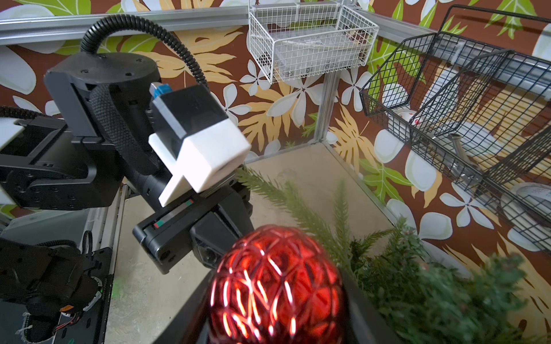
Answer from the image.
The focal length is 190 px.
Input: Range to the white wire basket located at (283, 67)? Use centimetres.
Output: 40.6
